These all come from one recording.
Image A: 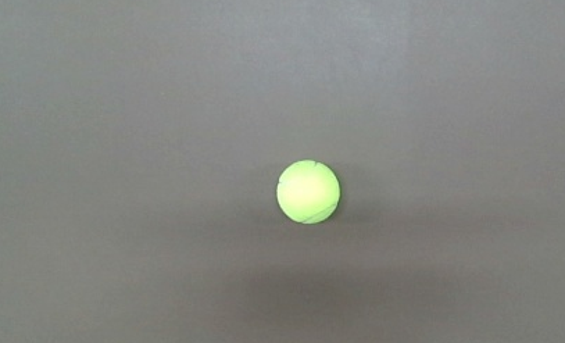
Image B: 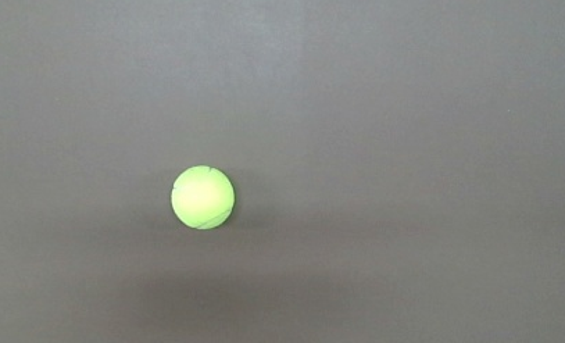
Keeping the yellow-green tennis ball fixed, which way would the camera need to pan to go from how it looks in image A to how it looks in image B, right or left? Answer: right
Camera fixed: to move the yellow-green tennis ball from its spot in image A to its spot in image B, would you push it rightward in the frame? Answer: no
